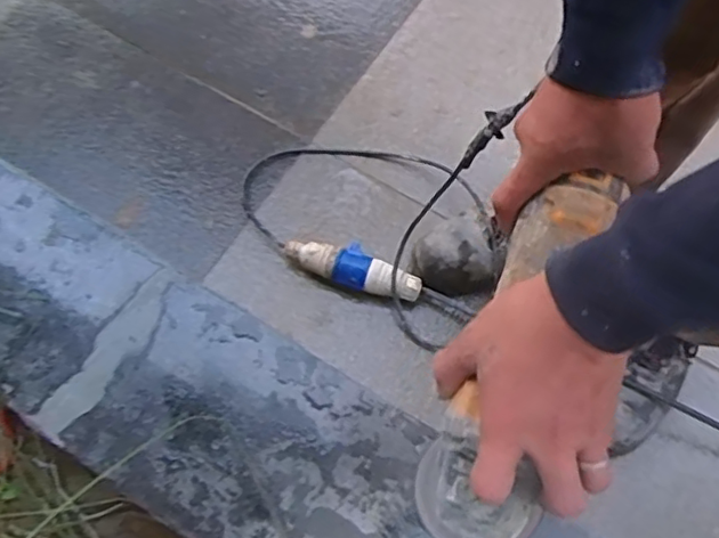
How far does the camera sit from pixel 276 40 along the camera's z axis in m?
1.114

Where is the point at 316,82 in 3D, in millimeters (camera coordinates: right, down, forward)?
(-70, -306, 1083)

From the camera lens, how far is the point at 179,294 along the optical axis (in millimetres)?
518

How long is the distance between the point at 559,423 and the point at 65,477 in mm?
441

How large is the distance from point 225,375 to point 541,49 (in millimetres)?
798

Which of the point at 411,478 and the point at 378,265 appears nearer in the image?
the point at 411,478

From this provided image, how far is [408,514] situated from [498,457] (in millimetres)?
130

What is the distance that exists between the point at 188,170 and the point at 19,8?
47.9 centimetres

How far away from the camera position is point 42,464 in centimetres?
57.7

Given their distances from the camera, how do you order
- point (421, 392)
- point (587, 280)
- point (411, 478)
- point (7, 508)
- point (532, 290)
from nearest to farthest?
point (587, 280) → point (532, 290) → point (411, 478) → point (7, 508) → point (421, 392)

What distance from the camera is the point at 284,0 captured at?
115.0cm

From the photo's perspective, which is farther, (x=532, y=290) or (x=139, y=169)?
(x=139, y=169)

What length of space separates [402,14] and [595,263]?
0.926 metres

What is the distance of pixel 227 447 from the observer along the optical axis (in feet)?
1.561

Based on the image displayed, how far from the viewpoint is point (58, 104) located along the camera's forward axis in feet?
3.589

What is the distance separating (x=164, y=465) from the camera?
47.3 cm

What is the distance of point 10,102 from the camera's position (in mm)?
1091

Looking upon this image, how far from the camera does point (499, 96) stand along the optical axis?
1049 mm

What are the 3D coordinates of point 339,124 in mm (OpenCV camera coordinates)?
(-32, -232, 1062)

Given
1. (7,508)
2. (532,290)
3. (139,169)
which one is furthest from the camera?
(139,169)

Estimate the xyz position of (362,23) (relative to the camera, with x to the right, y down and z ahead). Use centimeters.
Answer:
(0.5, -41.9, 112.8)

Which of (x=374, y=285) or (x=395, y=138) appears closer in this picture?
(x=374, y=285)

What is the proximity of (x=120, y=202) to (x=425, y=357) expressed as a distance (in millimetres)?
516
